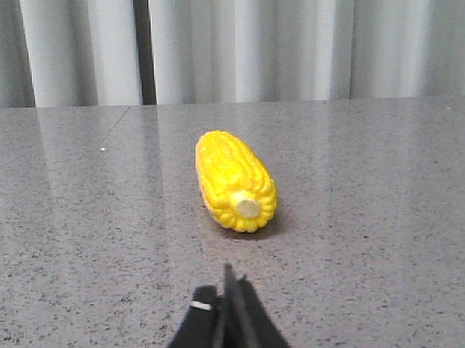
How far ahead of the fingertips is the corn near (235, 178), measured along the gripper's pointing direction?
24.1 cm more.
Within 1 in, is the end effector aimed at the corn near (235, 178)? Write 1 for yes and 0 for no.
0
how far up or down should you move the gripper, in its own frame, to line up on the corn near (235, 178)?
Go 5.7 cm down.
